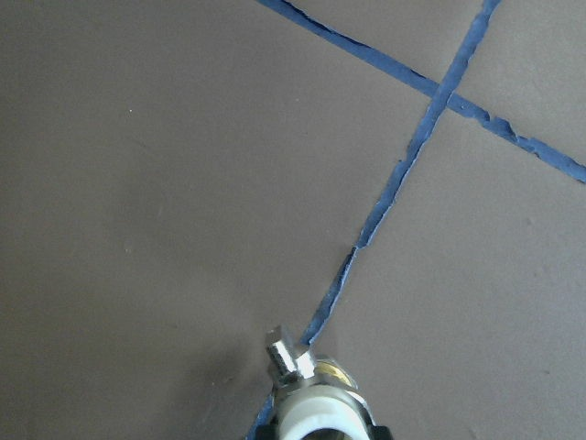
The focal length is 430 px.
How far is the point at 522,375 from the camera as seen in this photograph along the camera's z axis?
246 millimetres

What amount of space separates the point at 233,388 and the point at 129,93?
0.180 m

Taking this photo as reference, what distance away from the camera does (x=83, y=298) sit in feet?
0.788

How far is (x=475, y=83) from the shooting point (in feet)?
0.847

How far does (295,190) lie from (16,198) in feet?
0.523

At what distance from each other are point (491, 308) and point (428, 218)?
0.063 m

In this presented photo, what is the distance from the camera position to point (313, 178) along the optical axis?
251 millimetres

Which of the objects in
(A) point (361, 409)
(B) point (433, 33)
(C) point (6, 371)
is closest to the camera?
(A) point (361, 409)

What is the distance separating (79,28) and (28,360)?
19.3cm

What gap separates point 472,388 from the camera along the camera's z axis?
24.5 centimetres

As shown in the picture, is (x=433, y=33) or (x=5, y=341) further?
(x=433, y=33)

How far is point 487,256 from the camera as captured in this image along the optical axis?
251mm

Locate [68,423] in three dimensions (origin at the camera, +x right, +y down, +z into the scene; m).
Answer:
(-0.125, 0.111, 0.235)

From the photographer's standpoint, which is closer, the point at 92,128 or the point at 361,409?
the point at 361,409

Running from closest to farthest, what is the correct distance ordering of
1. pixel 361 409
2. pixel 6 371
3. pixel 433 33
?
1. pixel 361 409
2. pixel 6 371
3. pixel 433 33

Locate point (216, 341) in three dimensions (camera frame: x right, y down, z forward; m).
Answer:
(-0.043, 0.067, 0.241)

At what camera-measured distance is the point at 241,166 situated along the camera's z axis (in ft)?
0.819

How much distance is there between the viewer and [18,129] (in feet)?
0.806

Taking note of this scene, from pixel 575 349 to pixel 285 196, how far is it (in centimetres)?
19.2

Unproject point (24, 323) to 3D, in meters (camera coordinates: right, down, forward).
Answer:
(-0.151, 0.056, 0.238)

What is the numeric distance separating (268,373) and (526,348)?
0.492 feet

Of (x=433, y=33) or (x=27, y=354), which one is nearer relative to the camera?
(x=27, y=354)

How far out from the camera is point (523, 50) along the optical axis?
261 mm
